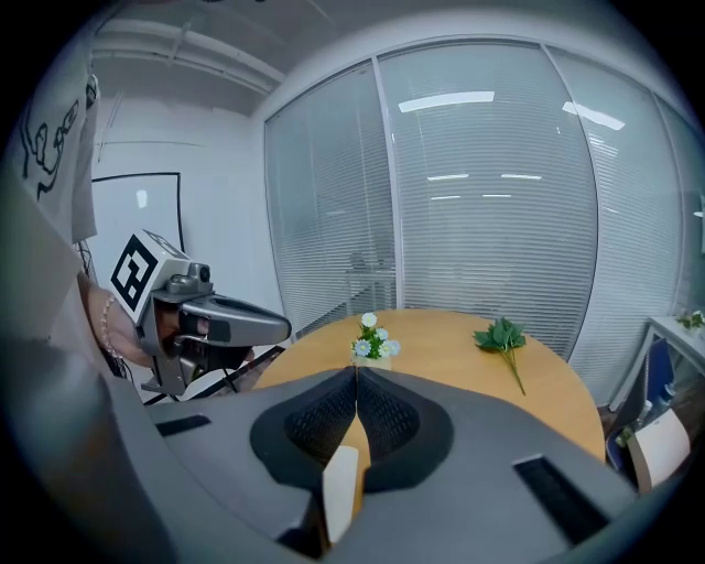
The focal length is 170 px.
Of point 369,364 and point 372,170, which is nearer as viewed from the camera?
point 369,364

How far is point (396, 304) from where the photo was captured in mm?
1022

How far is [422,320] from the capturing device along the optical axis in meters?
0.765

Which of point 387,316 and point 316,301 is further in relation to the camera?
point 316,301

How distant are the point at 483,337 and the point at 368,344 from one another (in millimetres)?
481

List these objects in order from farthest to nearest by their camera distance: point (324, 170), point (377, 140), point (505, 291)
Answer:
1. point (324, 170)
2. point (377, 140)
3. point (505, 291)

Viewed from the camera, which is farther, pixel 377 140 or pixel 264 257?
pixel 264 257

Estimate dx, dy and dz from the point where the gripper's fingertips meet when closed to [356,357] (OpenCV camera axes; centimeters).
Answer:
(1.2, 15.3, 33.6)

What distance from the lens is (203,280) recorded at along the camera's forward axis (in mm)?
154

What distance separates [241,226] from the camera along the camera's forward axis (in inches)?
54.95

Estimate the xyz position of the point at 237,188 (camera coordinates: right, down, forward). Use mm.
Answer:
(-1154, -939, 1302)

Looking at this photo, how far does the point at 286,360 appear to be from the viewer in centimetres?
54.6

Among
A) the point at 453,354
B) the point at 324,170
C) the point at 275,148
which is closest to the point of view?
the point at 453,354

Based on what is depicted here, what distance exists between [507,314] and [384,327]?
2.268 ft

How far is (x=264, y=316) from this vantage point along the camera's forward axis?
0.159m

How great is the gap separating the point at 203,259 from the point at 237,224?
1.520ft

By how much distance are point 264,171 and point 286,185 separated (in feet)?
1.344

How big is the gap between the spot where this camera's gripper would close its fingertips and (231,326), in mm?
109

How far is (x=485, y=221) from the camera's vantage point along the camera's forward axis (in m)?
0.675

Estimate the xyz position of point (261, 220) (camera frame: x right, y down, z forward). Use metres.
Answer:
(-0.960, -0.655, 1.524)

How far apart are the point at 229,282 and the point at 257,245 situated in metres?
0.456

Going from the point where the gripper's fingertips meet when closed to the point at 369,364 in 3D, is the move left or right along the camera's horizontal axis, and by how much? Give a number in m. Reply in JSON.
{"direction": "right", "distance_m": 0.047}

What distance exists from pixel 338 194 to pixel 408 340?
981mm

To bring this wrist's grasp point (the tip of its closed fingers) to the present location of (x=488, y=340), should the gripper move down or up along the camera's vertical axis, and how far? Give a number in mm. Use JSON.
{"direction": "down", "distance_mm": 152}

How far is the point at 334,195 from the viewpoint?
105.1 cm

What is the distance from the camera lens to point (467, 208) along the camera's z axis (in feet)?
2.302

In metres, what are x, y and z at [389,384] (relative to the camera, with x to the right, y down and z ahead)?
(0.018, 0.053, 0.079)
